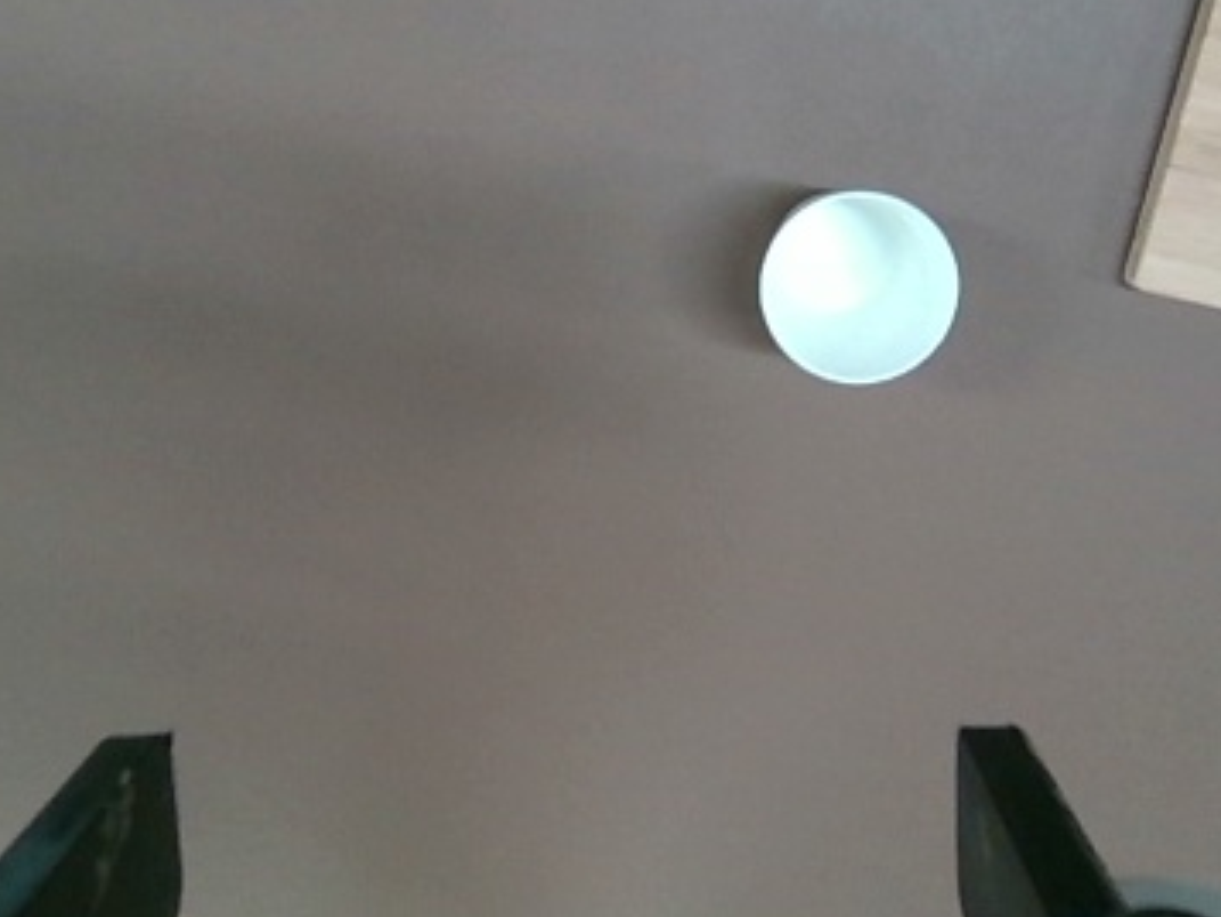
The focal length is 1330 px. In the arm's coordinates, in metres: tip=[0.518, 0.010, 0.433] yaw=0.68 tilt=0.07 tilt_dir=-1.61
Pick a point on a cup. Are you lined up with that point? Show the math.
Cup: at (856, 272)
Spot straight below the gripper: (663, 240)
Error right in the picture ≈ 0.083 m
Error up in the picture ≈ -0.010 m
Picture right, in the arm's axes = (cos(yaw), sin(yaw)) = (cos(0.68), sin(0.68)) = (0.778, 0.629)
Picture up, in the arm's axes = (-sin(yaw), cos(yaw)) = (-0.629, 0.778)
Move = error right × picture right + error up × picture up = 0.083 × (0.778, 0.629) + (-0.010) × (-0.629, 0.778) = (0.071, 0.044) m
Goal = tip + move = (0.518, 0.010) + (0.071, 0.044) = (0.589, 0.054) m
Distance to move = √(0.071² + 0.044²) = 0.084 m
Lined up (within 0.02 m)? 0.084 ≥ 0.02, so no
